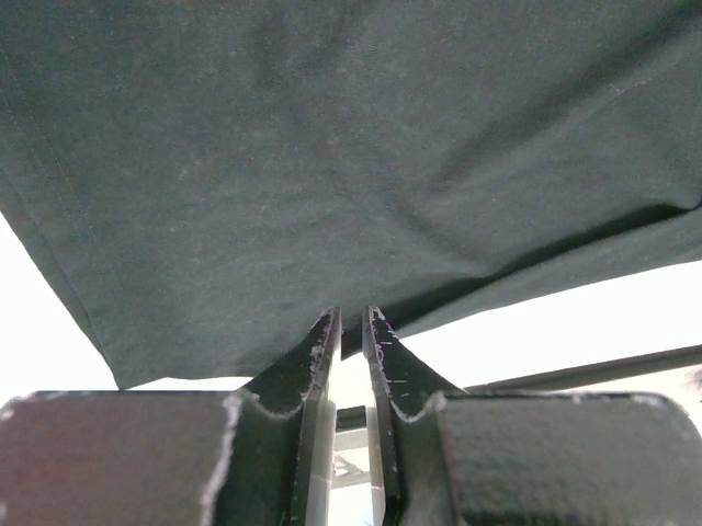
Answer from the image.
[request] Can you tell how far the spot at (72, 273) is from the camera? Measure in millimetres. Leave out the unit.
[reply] 209
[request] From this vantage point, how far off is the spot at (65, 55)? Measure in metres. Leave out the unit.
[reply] 0.146
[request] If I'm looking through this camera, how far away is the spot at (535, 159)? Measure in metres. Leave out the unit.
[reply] 0.217
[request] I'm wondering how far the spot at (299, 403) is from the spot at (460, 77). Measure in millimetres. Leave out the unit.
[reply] 162
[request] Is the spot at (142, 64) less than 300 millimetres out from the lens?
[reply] Yes
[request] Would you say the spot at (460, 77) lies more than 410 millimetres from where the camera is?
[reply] No
